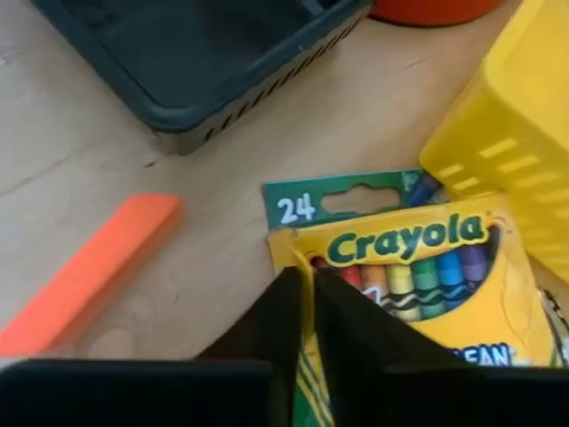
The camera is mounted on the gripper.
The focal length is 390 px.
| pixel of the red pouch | Not in view |
